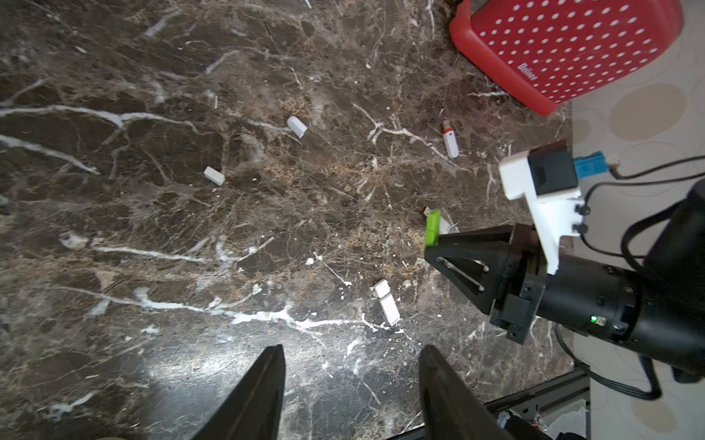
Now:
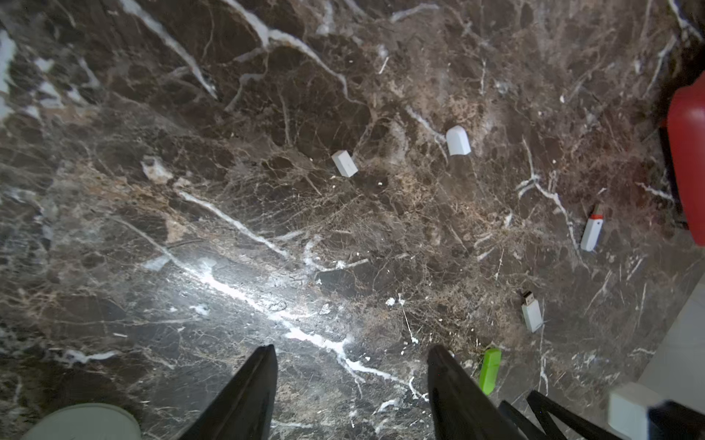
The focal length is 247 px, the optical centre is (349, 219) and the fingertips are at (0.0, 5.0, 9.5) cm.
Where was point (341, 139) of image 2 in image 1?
[207, 162]
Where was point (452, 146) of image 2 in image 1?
[296, 131]
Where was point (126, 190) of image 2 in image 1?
[55, 263]
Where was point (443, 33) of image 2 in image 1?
[250, 64]
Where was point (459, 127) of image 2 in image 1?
[292, 116]
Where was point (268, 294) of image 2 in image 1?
[203, 295]
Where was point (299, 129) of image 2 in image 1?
[172, 168]
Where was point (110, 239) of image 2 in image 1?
[56, 304]
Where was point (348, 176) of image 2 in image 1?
[223, 183]
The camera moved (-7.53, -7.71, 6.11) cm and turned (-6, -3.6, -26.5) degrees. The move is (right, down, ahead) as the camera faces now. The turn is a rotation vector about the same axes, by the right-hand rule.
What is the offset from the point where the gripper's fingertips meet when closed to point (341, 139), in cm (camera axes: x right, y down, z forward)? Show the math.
In image 1: (207, 162)
Lens distortion: small
Corrected for the turn = (207, 162) rotated by (6, 3.6, 26.5) degrees = (267, 82)
Parallax in x = 267 - 341 = -74 px
Pixels from centre = 267 - 349 = -82 px
Depth = (focal length * move right - pixels from centre * move ahead) / parallax = (247 * (-7.53) - (-82) * 6.11) / (-74) = (-1859.91 - (-501.02)) / (-74) = -1358.89 / (-74) = 18.4 cm
Right of the camera ~ -0.6 cm
Down from the camera ~ -5.6 cm
From the fingertips = (right, down, depth) - fingertips = (-0.6, -5.6, 18.4) - (0.0, 5.0, 9.5) = (-0.6, -10.6, 8.9) cm
If I closed now, would that point be between the fingertips? no
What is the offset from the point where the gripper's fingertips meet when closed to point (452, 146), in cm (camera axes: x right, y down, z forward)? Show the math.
In image 1: (296, 131)
Lens distortion: small
Corrected for the turn = (296, 131) rotated by (6, 3.6, 26.5) degrees = (362, 90)
Parallax in x = 362 - 452 = -90 px
Pixels from centre = 362 - 349 = 13 px
Depth = (focal length * move right - pixels from centre * move ahead) / parallax = (247 * (-7.53) - 13 * 6.11) / (-90) = (-1859.91 - 79.43) / (-90) = -1939.34 / (-90) = 21.5 cm
Right of the camera ~ 9.1 cm
Down from the camera ~ -6.1 cm
From the fingertips = (right, down, depth) - fingertips = (9.1, -6.1, 21.5) - (0.0, 5.0, 9.5) = (9.1, -11.1, 12.0) cm
If I closed now, would that point be between the fingertips? no
